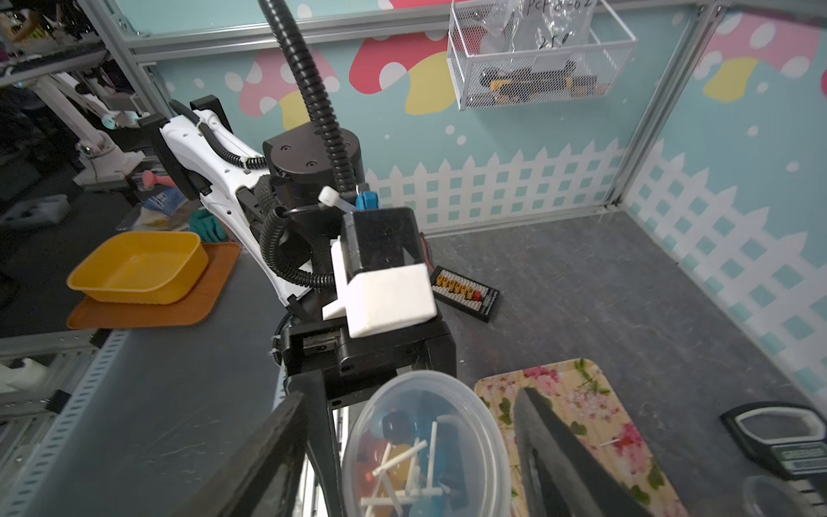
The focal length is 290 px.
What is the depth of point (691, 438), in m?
0.418
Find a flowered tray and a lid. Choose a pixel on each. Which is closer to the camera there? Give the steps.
Flowered tray: at (575, 388), depth ~ 47.0 cm
Lid: at (426, 446), depth ~ 10.3 cm
Comparison: 10.3 < 47.0
Closer: lid
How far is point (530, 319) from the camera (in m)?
0.561
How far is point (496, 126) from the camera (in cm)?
64.8
